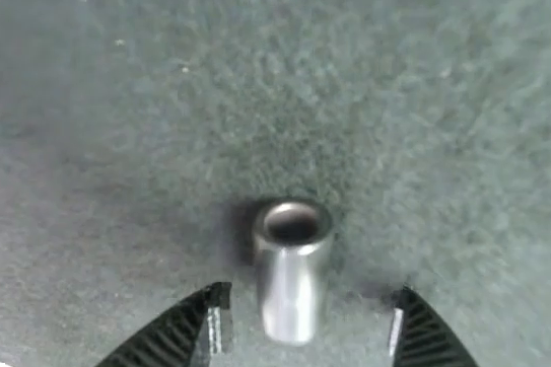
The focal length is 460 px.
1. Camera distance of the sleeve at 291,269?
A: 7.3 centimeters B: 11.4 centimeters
B
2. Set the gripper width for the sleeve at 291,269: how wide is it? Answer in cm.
1.8 centimeters
